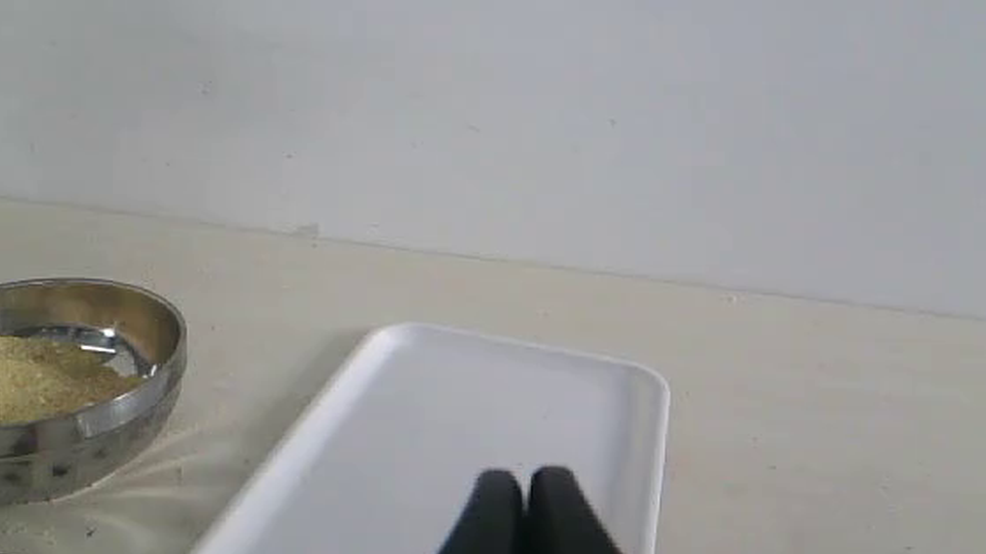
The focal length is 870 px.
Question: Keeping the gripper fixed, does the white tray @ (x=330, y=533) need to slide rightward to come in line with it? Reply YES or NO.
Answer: YES

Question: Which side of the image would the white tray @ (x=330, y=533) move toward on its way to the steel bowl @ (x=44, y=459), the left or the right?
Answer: left

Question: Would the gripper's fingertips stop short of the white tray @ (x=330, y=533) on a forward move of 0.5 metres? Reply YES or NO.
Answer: NO

